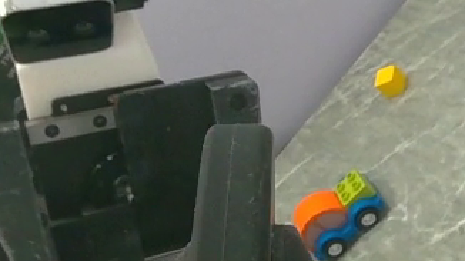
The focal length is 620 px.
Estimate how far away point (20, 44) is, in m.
0.231
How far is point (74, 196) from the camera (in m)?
0.242
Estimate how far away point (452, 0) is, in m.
0.750
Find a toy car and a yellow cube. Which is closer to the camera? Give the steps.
Toy car: at (335, 213), depth ≈ 64.2 cm
Yellow cube: at (390, 77), depth ≈ 71.6 cm
Depths: 64.2 < 71.6
Closer: toy car
